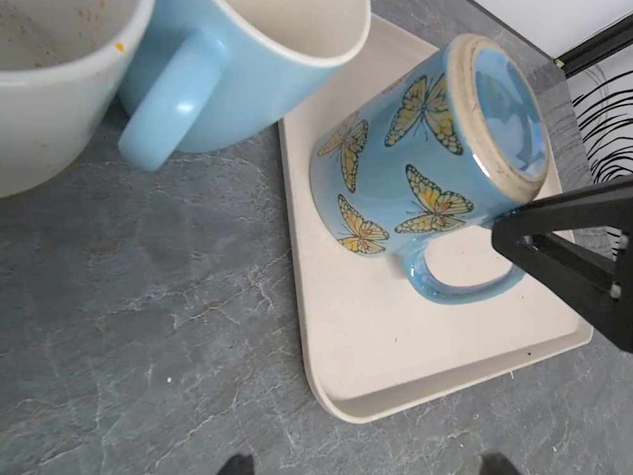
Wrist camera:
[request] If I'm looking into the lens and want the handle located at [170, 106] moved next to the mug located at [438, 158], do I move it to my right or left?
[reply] left
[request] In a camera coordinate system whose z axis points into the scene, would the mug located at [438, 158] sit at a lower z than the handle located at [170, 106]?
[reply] no
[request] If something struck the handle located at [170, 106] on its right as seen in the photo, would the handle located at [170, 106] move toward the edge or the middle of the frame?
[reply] the edge
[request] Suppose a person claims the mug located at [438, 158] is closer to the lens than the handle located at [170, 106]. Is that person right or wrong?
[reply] wrong
